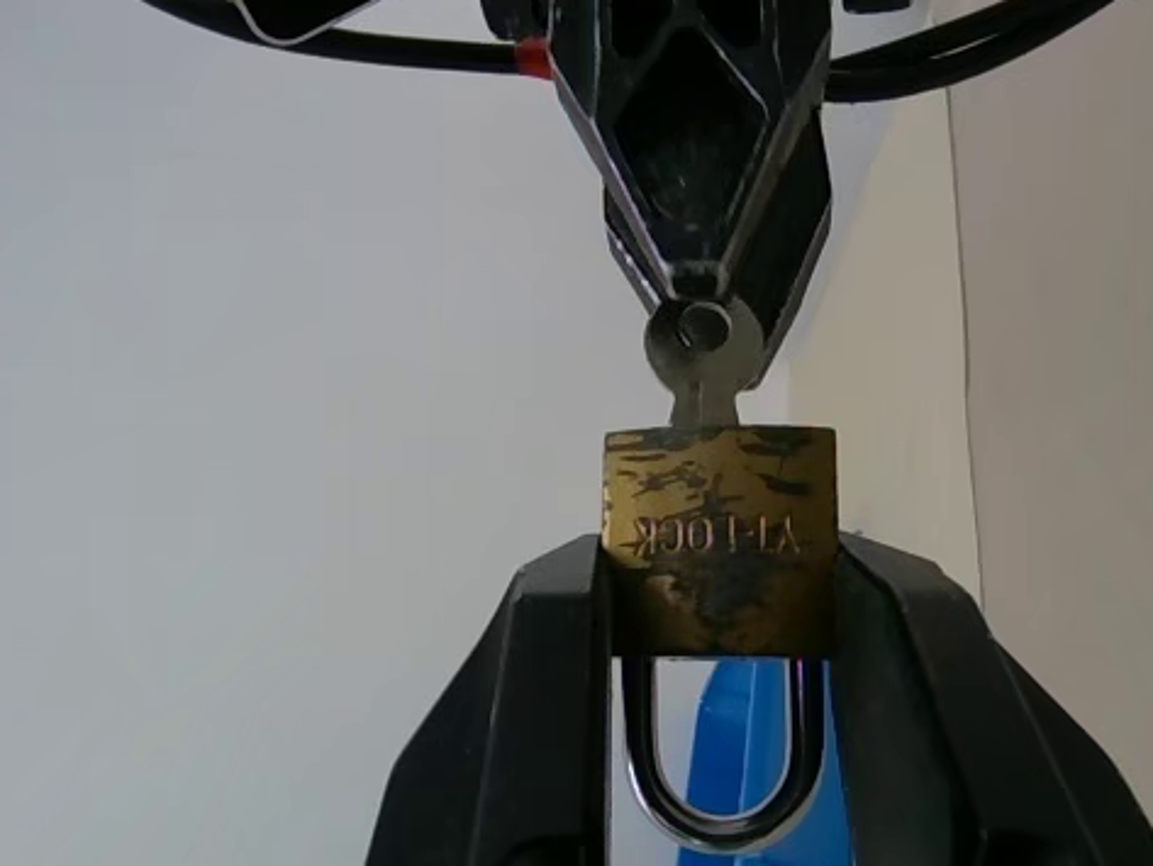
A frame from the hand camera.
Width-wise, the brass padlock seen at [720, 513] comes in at 1 in.
